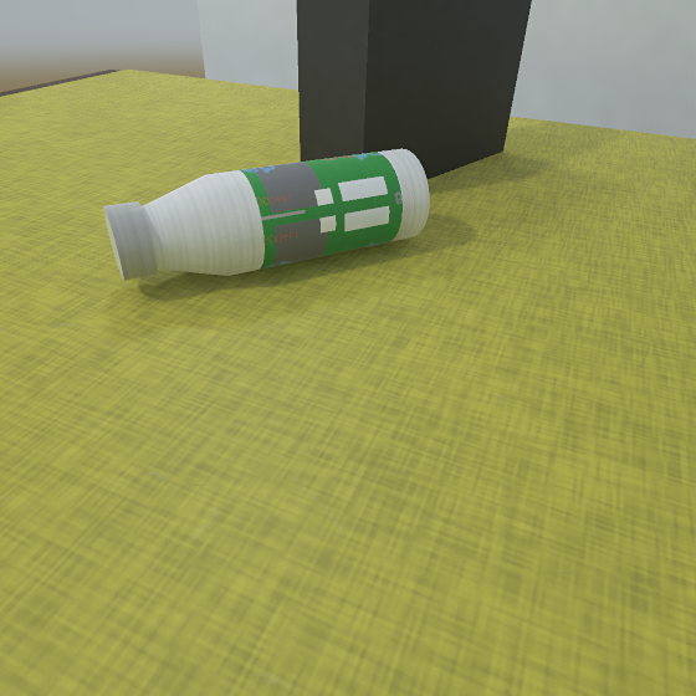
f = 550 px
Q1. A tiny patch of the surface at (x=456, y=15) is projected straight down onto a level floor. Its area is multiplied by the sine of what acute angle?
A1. 0°

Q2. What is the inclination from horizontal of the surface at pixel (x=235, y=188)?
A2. 26°

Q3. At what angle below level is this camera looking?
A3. 36°

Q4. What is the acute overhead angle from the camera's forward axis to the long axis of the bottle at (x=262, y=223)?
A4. 61°

